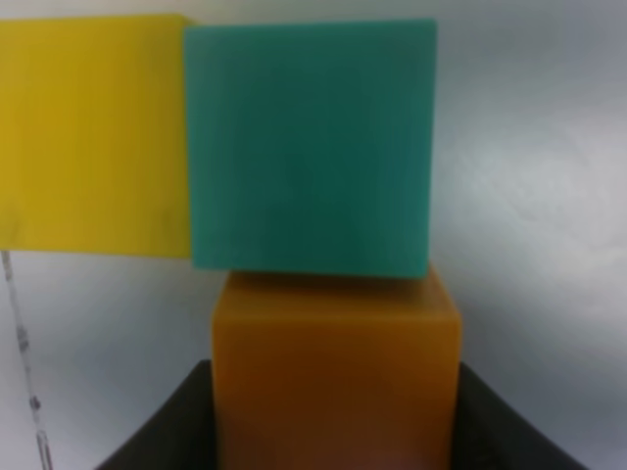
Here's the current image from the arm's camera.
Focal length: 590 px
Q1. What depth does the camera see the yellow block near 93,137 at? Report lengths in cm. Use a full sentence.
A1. The yellow block near 93,137 sits 12.8 cm from the camera.

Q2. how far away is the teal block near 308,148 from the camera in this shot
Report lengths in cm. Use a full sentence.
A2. Looking through the camera, the teal block near 308,148 is about 9.7 cm away.

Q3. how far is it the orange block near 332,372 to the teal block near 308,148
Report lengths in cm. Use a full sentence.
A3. The vector from the orange block near 332,372 to the teal block near 308,148 has a length of 3.7 cm.

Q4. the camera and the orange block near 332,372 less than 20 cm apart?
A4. Yes

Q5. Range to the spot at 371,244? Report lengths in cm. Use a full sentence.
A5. The distance between the lens and the spot at 371,244 is 9.7 cm.

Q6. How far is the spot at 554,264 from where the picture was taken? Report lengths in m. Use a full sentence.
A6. Measured from the camera, the spot at 554,264 is 0.136 m away.

